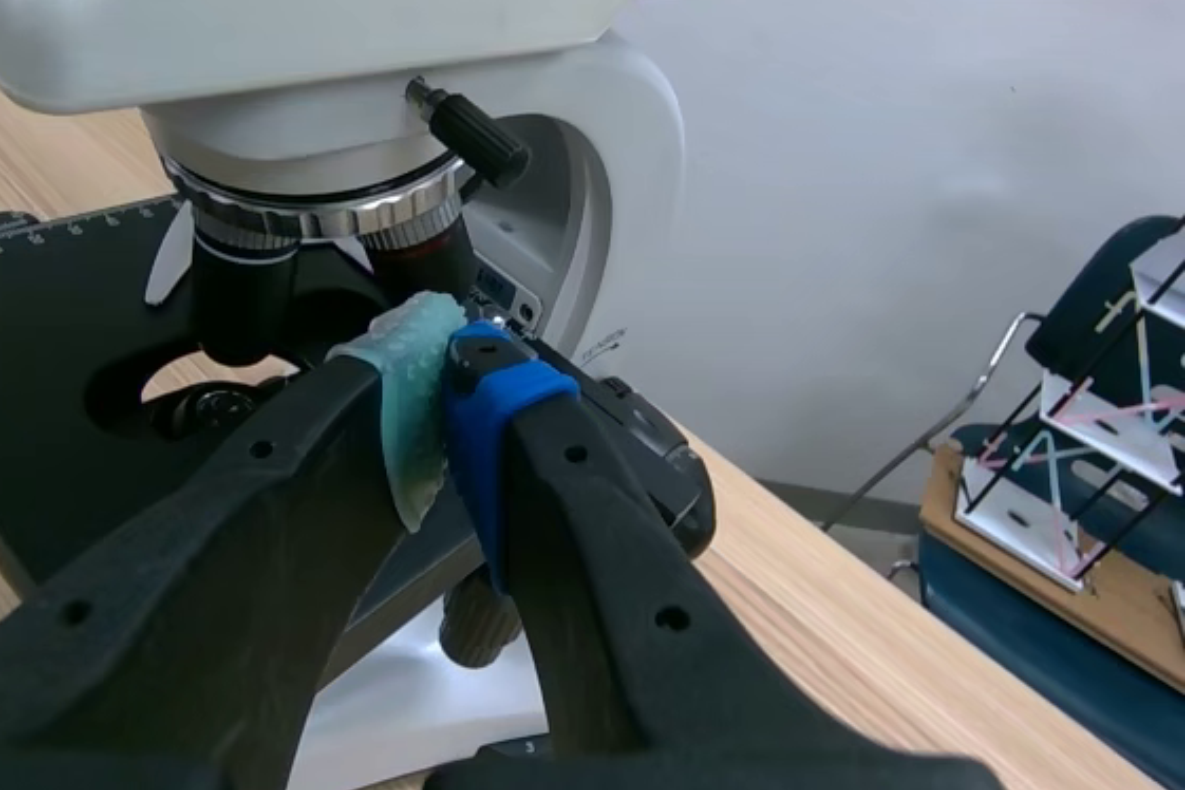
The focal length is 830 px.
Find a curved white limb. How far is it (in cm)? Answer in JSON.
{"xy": [638, 174], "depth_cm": 22.3}
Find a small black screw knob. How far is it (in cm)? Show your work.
Position in the image: (465, 129)
Endpoints: (408, 86), (519, 177)
Apparent span = √((519 − 408)² + (177 − 86)²) = 144 px
Actual span ≈ 2.5 cm
Depth = focal length × actual span ÷ apparent span = 830 × 2.5 ÷ 144 = 14.4 cm
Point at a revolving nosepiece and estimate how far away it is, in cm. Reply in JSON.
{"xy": [311, 199], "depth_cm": 15.7}
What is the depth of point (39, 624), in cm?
6.4
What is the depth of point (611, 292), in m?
0.256
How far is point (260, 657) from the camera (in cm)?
8.5
